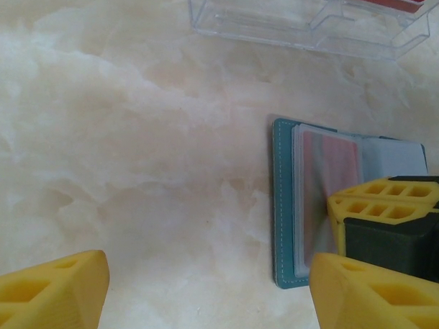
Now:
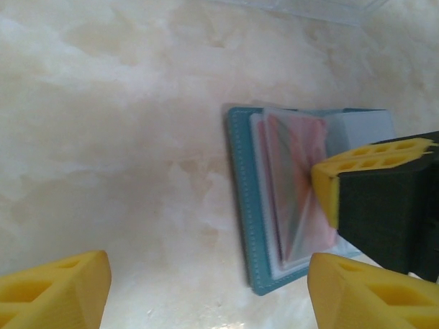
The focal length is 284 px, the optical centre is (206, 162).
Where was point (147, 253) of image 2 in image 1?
[200, 256]
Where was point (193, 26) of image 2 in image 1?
[244, 64]
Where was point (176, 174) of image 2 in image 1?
[226, 190]
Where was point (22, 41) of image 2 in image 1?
[113, 77]
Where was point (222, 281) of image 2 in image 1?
[262, 289]
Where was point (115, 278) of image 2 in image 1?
[172, 276]
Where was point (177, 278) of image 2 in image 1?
[223, 282]
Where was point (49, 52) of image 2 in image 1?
[132, 86]
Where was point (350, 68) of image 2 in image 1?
[386, 101]
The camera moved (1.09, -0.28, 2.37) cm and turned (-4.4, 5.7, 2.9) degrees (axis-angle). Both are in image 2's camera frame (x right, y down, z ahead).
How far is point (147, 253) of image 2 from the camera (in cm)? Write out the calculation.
Match in image 1: (200, 256)
Lens distortion: small
Without the rotation = (200, 256) rotated by (4.4, -5.7, -2.9) degrees = (176, 234)
Parallax in x = 176 - 147 = 29 px
Pixels from centre = 176 - 206 = -30 px
Depth = (focal length * move right - pixels from centre * move ahead) / parallax = (284 * 1.09 - (-30) * 2.37) / 29 = (309.56 - (-71.1)) / 29 = 380.66 / 29 = 13.1 cm
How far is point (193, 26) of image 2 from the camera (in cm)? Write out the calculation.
Match in image 1: (244, 64)
Lens distortion: small
Without the rotation = (244, 64) rotated by (4.4, -5.7, -2.9) degrees = (211, 39)
Parallax in x = 211 - 193 = 18 px
Pixels from centre = 211 - 206 = 5 px
Depth = (focal length * move right - pixels from centre * move ahead) / parallax = (284 * 1.09 - 5 * 2.37) / 18 = (309.56 - 11.85) / 18 = 297.71 / 18 = 16.5 cm
